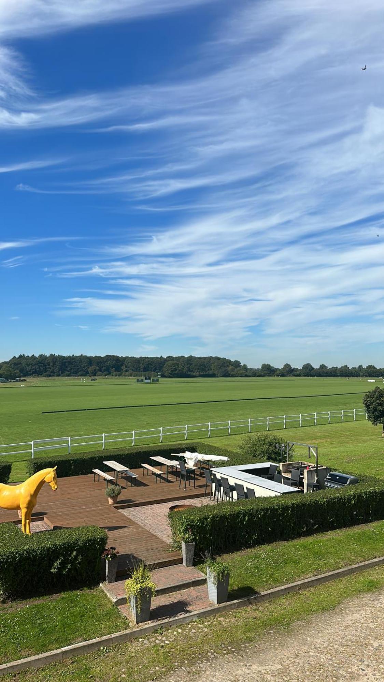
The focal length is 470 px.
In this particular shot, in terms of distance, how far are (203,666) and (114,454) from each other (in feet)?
50.5

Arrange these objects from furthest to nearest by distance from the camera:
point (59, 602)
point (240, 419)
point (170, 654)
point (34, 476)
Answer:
point (240, 419) > point (34, 476) > point (59, 602) > point (170, 654)

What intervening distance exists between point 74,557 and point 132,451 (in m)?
12.5

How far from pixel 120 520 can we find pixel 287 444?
29.7 feet

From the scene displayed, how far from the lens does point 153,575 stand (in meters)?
10.8

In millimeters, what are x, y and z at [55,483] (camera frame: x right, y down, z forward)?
(-3527, 3663, 12117)

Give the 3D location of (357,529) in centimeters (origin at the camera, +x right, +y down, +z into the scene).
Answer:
(502, 571, 1424)

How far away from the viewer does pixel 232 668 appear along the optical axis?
7484 mm

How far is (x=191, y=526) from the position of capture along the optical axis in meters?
11.8

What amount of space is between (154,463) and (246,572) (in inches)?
509

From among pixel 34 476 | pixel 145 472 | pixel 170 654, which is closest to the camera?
pixel 170 654

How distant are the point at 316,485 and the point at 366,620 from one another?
8.85m

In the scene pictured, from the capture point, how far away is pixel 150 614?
8953 millimetres

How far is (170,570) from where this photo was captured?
1116cm

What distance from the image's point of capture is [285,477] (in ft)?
59.2

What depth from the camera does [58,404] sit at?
78750 mm

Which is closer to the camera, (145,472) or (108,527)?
(108,527)

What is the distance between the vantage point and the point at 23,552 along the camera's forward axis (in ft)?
32.4

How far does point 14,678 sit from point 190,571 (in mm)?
4654

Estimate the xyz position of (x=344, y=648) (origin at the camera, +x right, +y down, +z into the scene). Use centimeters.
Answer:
(262, 529, 809)

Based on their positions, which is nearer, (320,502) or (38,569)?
(38,569)

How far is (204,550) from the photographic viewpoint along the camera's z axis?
12.0 m

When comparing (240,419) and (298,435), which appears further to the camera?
(240,419)
